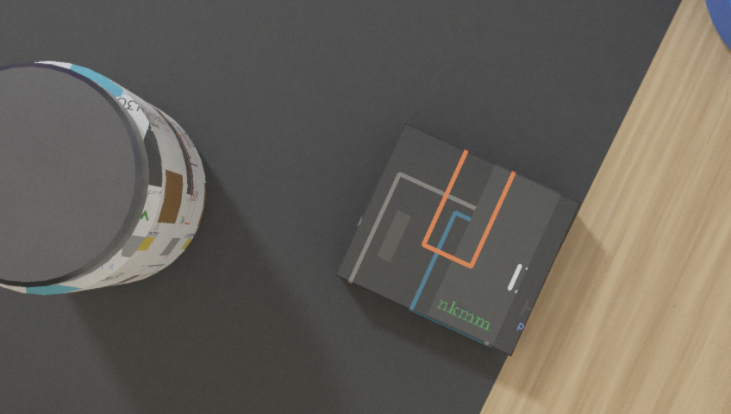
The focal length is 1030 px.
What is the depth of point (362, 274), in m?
0.462
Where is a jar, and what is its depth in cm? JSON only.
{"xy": [90, 182], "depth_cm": 36.9}
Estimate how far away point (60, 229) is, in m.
0.368
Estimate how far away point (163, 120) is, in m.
0.434
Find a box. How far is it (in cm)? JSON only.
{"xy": [458, 239], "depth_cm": 46.2}
